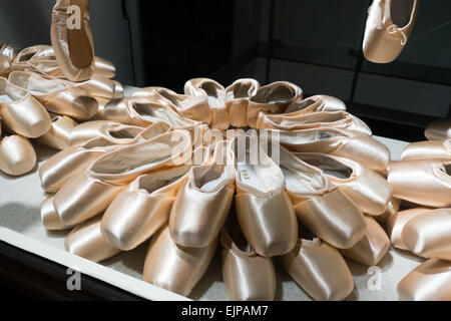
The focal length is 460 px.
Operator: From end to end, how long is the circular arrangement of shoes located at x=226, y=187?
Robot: Approximately 19.9 in
